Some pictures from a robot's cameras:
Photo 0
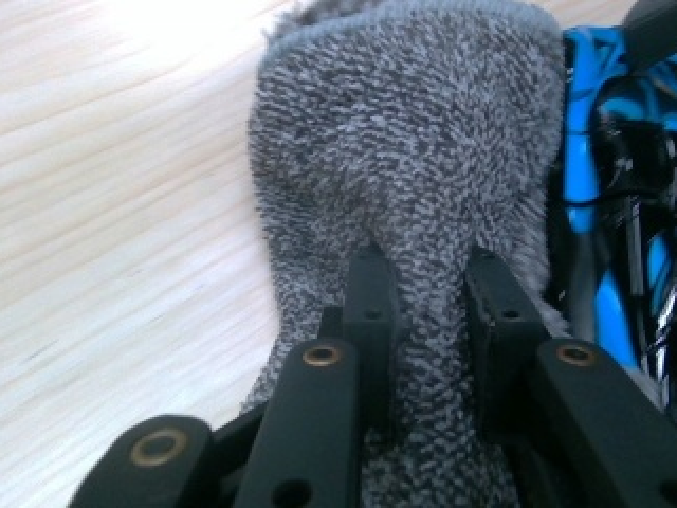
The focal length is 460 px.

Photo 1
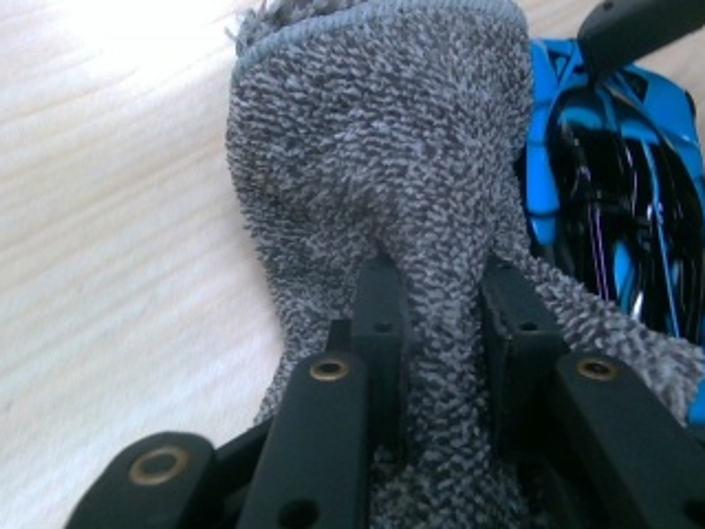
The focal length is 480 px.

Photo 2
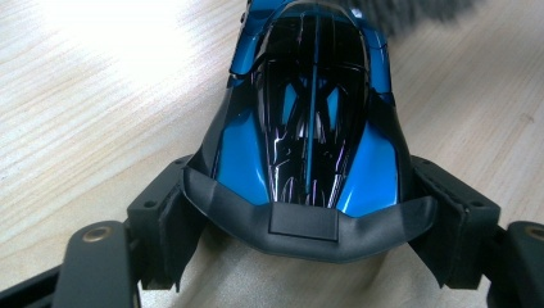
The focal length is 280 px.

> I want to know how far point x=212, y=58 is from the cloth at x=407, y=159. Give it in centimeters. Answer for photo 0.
Approximately 10.0 centimeters
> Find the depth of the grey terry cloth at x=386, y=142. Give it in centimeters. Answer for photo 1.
Approximately 9.0 centimeters
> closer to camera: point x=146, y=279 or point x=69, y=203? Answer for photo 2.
Point x=146, y=279
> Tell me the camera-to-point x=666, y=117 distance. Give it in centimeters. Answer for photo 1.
Approximately 14.8 centimeters
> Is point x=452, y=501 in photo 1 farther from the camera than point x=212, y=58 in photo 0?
No
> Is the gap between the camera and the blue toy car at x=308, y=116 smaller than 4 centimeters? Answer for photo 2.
No
